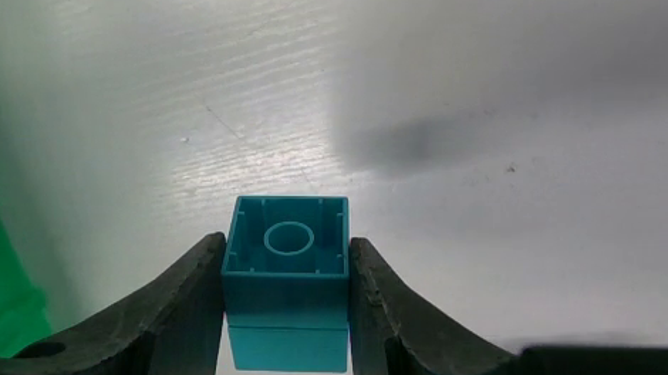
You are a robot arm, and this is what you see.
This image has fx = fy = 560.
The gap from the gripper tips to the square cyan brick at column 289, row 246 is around 5 mm.
